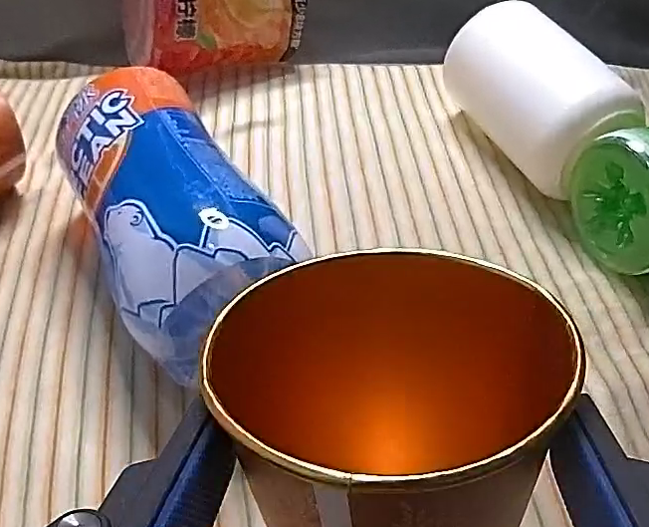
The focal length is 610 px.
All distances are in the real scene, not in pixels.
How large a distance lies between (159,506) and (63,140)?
193mm

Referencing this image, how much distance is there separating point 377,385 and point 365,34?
329 mm

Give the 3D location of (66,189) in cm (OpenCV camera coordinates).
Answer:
(-12.7, -3.5, 28.0)

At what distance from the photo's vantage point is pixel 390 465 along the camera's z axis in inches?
6.02

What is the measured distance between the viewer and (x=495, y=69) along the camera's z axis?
28.8cm

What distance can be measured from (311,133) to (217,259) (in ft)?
0.542

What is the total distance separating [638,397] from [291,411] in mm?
151

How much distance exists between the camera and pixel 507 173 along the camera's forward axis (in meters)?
0.313

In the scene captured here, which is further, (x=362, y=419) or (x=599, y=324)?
(x=599, y=324)

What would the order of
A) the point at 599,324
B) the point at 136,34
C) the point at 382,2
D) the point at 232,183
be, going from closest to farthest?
1. the point at 232,183
2. the point at 599,324
3. the point at 136,34
4. the point at 382,2

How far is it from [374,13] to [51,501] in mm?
371

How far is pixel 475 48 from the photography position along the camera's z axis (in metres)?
0.297

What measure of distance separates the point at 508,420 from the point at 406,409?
2.8 centimetres

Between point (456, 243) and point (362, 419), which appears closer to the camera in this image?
point (362, 419)

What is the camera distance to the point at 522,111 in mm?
276

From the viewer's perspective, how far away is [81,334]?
0.225m

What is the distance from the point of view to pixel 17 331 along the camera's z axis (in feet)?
0.729

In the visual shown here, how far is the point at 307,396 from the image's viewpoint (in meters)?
0.144

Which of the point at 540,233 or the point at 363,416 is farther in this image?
the point at 540,233

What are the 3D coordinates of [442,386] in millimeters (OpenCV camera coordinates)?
(28, 30, 146)

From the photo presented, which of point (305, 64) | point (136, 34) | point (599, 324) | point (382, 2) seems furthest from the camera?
point (382, 2)

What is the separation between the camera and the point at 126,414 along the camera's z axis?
0.203 m

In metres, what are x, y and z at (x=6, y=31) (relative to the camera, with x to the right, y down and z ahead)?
(-0.228, -0.159, 0.368)
